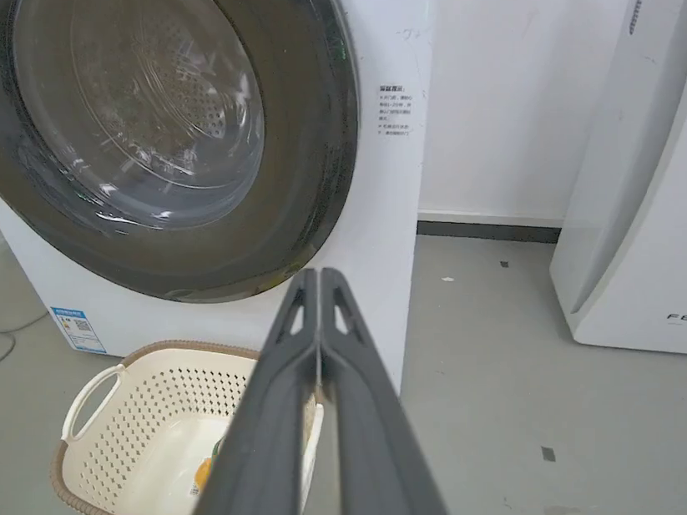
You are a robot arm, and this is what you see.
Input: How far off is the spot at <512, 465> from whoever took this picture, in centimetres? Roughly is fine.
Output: 59 centimetres
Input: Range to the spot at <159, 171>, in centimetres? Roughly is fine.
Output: 51 centimetres
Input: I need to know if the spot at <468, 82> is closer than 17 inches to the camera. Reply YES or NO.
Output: NO
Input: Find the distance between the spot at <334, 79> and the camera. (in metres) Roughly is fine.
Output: 0.33 metres
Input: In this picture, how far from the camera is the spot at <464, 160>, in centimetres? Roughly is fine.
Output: 91 centimetres
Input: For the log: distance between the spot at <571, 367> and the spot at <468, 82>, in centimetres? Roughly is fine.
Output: 56 centimetres
